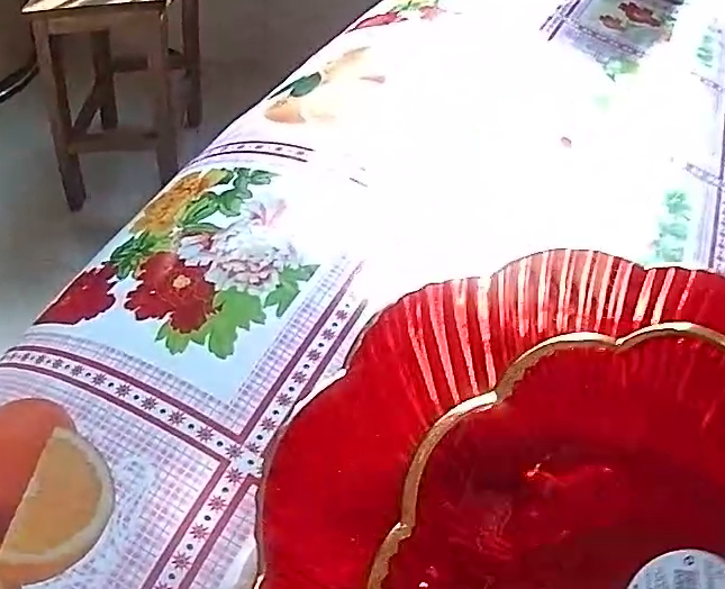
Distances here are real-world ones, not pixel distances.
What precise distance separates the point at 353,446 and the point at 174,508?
5.6 cm

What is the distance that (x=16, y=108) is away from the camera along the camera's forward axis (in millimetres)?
1599

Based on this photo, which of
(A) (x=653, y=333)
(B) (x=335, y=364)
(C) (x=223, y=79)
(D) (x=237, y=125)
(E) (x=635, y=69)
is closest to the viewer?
(A) (x=653, y=333)

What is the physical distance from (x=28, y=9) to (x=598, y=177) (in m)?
1.08

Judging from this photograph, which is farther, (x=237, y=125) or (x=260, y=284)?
(x=237, y=125)

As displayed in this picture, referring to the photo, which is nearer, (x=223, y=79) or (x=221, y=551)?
(x=221, y=551)

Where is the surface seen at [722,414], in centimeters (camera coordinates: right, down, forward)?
(10.2, 3.1, 17.7)

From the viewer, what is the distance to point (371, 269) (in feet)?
0.77

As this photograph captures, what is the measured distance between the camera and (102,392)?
0.19 metres

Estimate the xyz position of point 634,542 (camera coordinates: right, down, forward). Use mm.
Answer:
(74, 65, 169)

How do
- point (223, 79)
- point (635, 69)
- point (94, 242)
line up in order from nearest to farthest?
point (635, 69) < point (94, 242) < point (223, 79)

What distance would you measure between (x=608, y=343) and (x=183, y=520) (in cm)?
12.1

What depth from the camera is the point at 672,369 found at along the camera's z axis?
178 millimetres

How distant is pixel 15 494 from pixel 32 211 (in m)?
1.35

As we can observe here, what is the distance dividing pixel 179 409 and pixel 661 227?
0.21m

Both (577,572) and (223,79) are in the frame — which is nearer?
(577,572)

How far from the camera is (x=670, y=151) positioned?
327 mm

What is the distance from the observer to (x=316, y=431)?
0.478 ft

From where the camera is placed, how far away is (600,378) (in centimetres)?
17.6

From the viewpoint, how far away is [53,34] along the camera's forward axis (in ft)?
3.47

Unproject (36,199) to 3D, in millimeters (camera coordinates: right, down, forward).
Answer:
(-698, -230, 1376)

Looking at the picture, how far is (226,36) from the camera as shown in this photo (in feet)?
5.55
